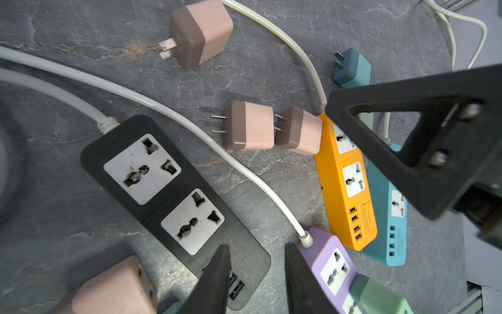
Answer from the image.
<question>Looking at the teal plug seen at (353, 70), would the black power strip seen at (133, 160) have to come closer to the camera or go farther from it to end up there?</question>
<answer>farther</answer>
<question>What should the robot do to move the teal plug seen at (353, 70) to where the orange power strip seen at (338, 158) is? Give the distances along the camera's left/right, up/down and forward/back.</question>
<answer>left by 3.3 centimetres, down by 10.9 centimetres, back by 3.0 centimetres</answer>
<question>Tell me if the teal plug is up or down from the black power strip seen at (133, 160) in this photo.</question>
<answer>up</answer>
